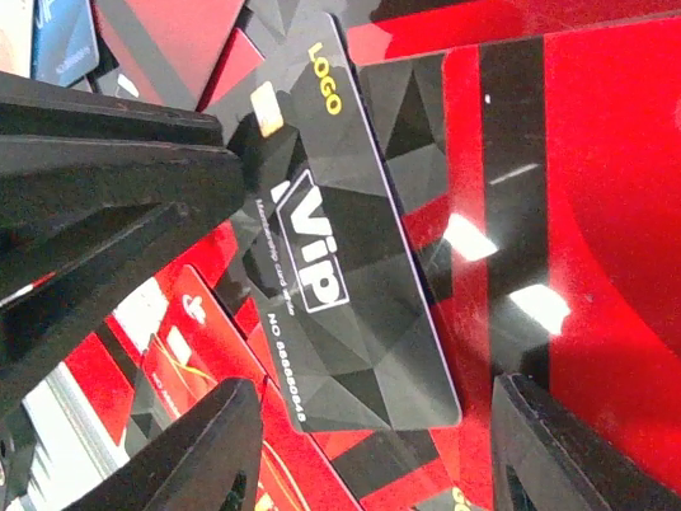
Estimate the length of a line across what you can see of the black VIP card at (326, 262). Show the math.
Actual size ~ 8.6 cm
Edge pixels: (262, 64), (380, 428)
Size in the image = sqrt((380 - 262)**2 + (428 - 64)**2) = 383 px
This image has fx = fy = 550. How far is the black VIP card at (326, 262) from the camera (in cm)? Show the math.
Distance from the camera = focal length * actual size / size in the image = 550 * 8.6 / 383 = 12.3 cm
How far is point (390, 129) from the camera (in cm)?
10.5
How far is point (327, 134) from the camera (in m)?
0.12
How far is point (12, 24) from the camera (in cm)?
20.5
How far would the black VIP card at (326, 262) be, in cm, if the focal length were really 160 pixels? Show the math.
Distance from the camera = focal length * actual size / size in the image = 160 * 8.6 / 383 = 3.6 cm
